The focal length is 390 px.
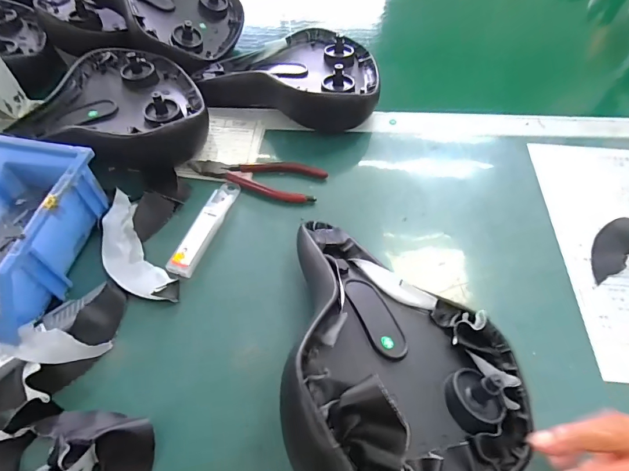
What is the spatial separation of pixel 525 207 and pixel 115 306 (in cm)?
45.0

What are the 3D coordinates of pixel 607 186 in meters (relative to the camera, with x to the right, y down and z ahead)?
(0.357, -0.060, 0.477)

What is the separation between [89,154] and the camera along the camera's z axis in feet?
1.235

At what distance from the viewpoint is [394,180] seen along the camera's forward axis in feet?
1.542

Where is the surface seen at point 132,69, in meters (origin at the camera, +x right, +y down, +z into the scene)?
(-0.227, -0.208, 0.485)

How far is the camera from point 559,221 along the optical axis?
440mm

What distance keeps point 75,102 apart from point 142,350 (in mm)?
314

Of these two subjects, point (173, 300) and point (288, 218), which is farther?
point (288, 218)

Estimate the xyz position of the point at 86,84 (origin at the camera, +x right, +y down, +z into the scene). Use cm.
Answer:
(-27.8, -18.5, 47.4)

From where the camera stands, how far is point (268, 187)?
1.482ft

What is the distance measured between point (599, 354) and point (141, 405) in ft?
1.324

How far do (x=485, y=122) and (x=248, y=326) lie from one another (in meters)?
0.412

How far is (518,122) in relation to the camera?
0.535 meters

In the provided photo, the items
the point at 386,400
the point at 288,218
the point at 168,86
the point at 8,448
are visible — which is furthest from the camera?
the point at 168,86

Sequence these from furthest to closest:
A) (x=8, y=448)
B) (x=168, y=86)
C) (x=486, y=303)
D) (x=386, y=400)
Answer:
1. (x=168, y=86)
2. (x=486, y=303)
3. (x=8, y=448)
4. (x=386, y=400)

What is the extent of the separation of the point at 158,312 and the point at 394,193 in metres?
0.285

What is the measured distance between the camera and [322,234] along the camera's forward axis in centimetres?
37.0

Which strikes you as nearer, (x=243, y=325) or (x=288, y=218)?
(x=243, y=325)

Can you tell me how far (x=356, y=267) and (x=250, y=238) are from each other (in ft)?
0.410

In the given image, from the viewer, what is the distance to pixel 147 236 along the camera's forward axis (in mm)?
408

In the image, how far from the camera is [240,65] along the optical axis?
21.06 inches

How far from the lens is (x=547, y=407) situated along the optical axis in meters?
0.334

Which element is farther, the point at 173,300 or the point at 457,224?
the point at 457,224
